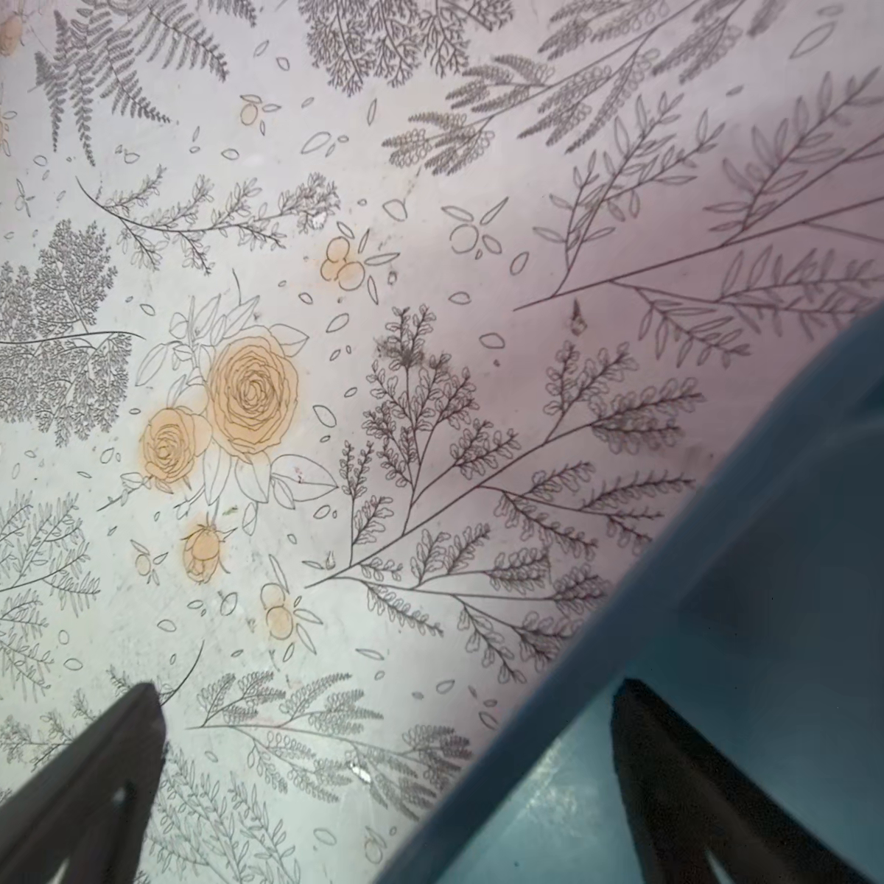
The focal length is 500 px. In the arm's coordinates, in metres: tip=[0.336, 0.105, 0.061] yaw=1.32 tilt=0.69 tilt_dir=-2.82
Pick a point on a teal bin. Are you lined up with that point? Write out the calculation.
Teal bin: pixel (761, 615)
Where the gripper would land if it went straight down: (454, 640)
Offset right in the image ~ 0.071 m
Offset up in the image ~ 0.012 m
Image right, in the arm's axes = (cos(yaw), sin(yaw)) = (cos(1.32), sin(1.32)) = (0.248, 0.969)
Image up, in the arm's axes = (-sin(yaw), cos(yaw)) = (-0.969, 0.248)
Move = offset right * image right + offset up * image up = 0.071 * (0.248, 0.969) + 0.012 * (-0.969, 0.248) = (0.006, 0.072) m
Target = tip + move = (0.336, 0.105) + (0.006, 0.072) = (0.342, 0.177) m
Length of the move = sqrt(0.006**2 + 0.072**2) = 0.072 m
Lined up (within 0.02 m)? 0.072 >= 0.02, so no
